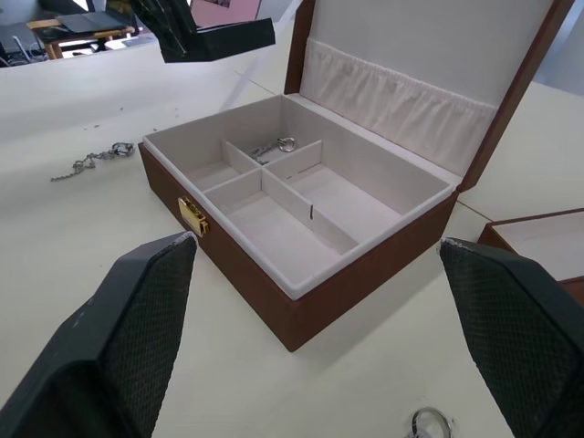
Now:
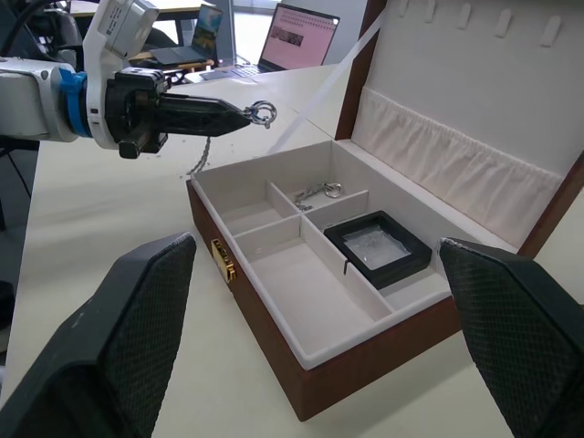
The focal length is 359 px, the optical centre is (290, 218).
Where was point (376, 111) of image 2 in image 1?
[322, 62]
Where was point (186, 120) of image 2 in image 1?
moved
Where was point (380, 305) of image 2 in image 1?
[347, 240]
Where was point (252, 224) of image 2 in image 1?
[212, 184]
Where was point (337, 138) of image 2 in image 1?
[286, 92]
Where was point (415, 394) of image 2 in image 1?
[388, 313]
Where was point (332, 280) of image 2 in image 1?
[299, 226]
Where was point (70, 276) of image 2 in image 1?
[23, 254]
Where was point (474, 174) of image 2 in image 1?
[419, 114]
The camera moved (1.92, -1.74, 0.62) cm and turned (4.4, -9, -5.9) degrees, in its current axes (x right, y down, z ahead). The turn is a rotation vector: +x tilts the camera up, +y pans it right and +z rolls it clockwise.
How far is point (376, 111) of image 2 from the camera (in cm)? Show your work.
In image 1: (322, 62)
Lens distortion: small
Corrected for the turn = (322, 62) rotated by (-4.4, 9, 5.9) degrees = (393, 97)
Disparity in x = 393 - 376 = 17 px
Pixels from centre = 393 - 290 = 103 px
Depth = (focal length * move right - pixels from centre * move ahead) / disparity = (359 * 1.92 - 103 * 0.62) / 17 = (689.28 - 63.86) / 17 = 625.42 / 17 = 36.8 cm
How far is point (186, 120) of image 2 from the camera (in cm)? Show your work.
In image 1: it moved, so can't triangulate
Depth ~ 29.5 cm
